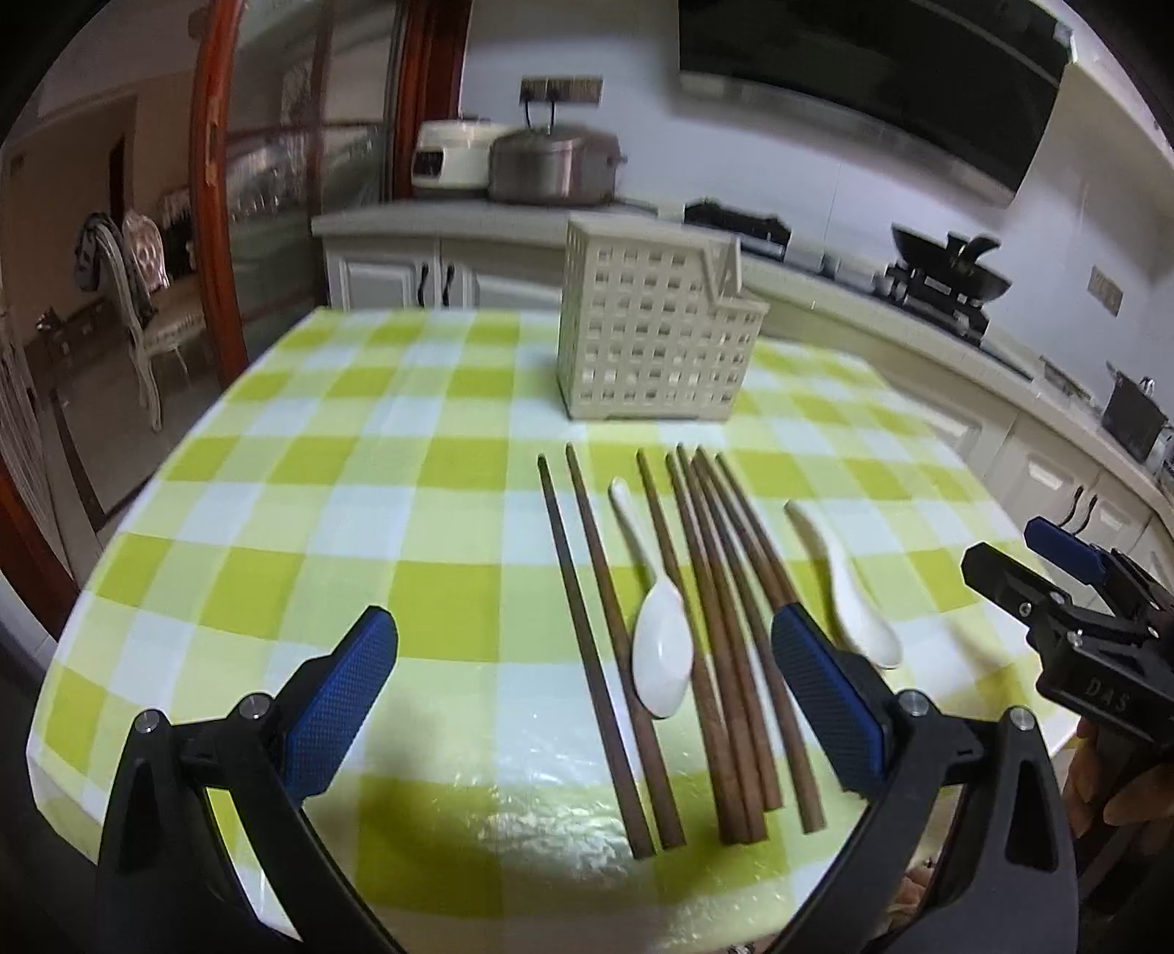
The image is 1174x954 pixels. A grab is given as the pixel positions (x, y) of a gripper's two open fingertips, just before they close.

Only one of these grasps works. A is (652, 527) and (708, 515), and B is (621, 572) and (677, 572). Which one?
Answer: B

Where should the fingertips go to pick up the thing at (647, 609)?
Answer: [[624, 575], [677, 577]]

